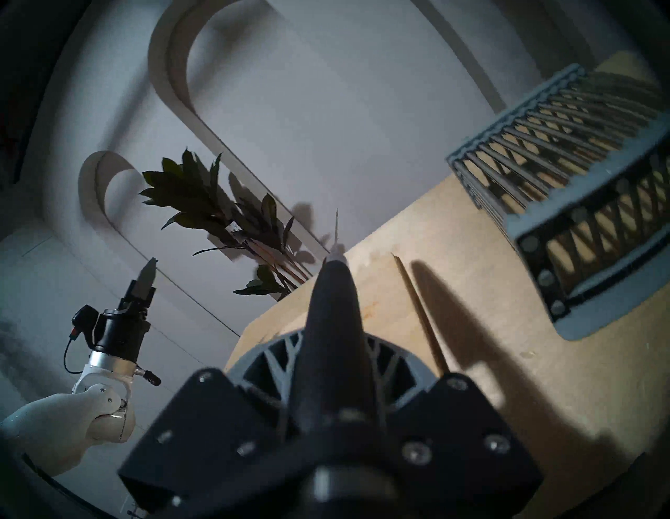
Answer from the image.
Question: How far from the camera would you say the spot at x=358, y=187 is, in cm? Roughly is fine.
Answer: 161 centimeters

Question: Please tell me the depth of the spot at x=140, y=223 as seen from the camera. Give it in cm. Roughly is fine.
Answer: 192 centimeters

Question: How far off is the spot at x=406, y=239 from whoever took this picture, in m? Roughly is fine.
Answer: 0.43 meters

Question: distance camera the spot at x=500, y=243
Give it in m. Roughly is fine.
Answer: 0.26 meters

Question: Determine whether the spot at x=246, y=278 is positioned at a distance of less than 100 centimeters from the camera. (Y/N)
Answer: N

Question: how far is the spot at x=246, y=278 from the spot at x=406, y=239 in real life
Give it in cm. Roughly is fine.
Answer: 183 centimeters

